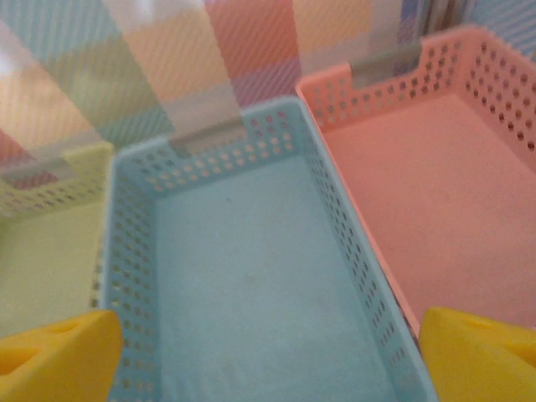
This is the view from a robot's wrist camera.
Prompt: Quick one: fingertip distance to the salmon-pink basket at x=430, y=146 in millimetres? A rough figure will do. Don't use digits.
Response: three hundred fifty-six millimetres

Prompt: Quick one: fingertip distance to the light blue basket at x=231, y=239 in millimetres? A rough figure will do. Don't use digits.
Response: two hundred sixty-three millimetres

